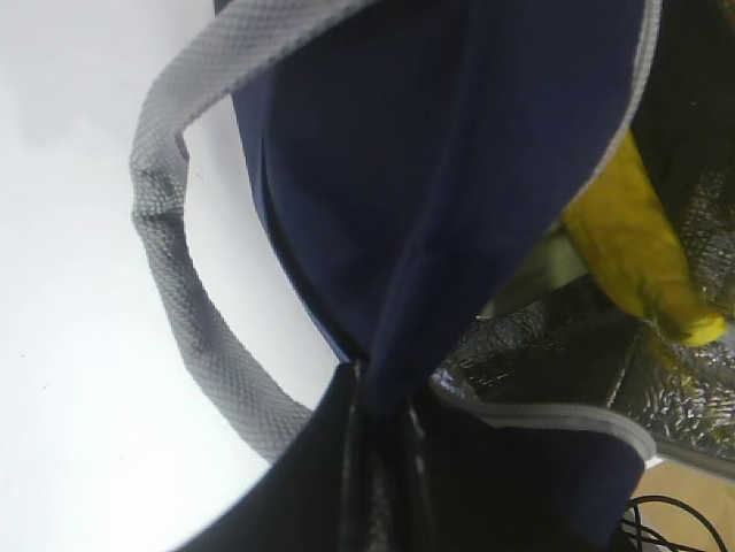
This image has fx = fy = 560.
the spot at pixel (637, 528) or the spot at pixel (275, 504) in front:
spot at pixel (275, 504)
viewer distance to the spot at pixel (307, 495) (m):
0.07
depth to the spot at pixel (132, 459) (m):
0.30
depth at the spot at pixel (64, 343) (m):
0.28
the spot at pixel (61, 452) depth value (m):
0.29
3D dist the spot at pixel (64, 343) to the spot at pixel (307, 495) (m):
0.26
